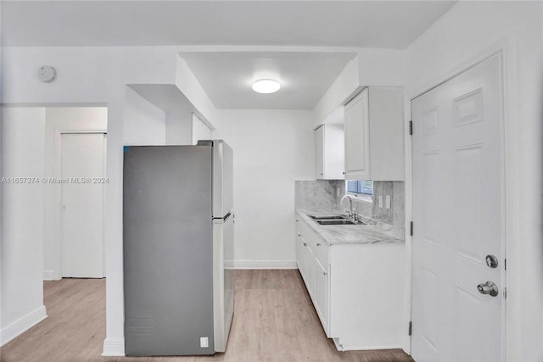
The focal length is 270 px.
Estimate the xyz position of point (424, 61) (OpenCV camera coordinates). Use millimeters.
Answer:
(1138, -889, 1995)

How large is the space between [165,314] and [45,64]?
227 cm

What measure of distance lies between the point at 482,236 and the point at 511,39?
98 centimetres

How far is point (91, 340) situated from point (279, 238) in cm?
263

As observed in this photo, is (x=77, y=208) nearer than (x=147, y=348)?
No

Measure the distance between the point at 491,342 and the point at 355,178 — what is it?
1521mm

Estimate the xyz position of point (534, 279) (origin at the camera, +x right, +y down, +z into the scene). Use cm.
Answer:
(116, 43, 118)

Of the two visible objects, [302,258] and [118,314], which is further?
[302,258]

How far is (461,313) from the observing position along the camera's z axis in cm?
160

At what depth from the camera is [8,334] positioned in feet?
7.84

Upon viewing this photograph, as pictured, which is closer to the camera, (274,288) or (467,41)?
(467,41)

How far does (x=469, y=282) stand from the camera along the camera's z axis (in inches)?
60.3

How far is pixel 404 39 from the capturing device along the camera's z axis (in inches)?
82.4

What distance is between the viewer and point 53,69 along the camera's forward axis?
222 centimetres

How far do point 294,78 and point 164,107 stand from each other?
1455 mm

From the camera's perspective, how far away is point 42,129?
9.29 ft

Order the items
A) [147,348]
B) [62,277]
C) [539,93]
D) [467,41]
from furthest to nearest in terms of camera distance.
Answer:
1. [62,277]
2. [147,348]
3. [467,41]
4. [539,93]

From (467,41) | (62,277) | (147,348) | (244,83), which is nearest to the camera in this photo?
(467,41)

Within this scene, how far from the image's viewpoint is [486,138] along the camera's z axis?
4.61ft

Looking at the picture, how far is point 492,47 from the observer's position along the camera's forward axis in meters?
1.37

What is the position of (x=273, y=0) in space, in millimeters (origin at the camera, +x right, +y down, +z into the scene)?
(13, -1099, 1633)

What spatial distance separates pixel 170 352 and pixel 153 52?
2.45 m

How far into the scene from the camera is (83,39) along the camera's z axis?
211cm
